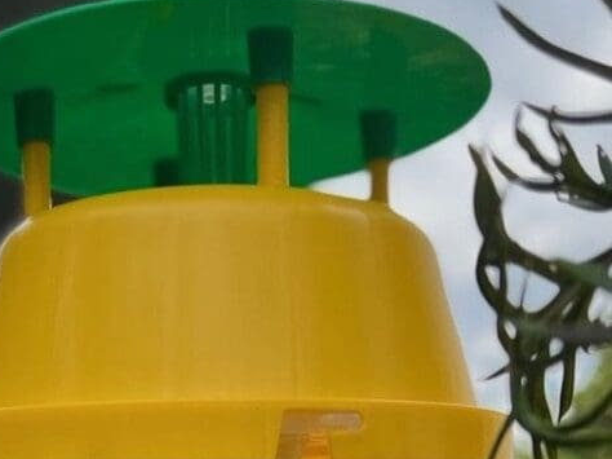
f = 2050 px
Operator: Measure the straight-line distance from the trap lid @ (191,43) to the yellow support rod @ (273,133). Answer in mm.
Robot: about 33 millimetres
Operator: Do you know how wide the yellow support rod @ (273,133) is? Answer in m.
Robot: about 0.008 metres
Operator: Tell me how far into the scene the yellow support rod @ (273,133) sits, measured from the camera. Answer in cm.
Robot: about 53.5 centimetres
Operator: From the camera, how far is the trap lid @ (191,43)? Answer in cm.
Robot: about 54.1 centimetres
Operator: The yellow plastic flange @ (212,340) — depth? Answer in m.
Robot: about 0.517 metres
